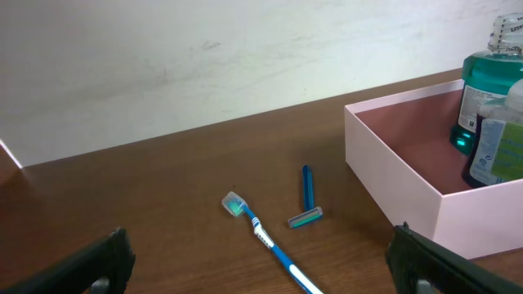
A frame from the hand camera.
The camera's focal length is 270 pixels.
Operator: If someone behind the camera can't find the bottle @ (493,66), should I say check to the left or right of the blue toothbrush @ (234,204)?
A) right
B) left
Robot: A) right
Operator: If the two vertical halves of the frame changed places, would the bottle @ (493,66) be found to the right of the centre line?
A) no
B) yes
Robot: A) no
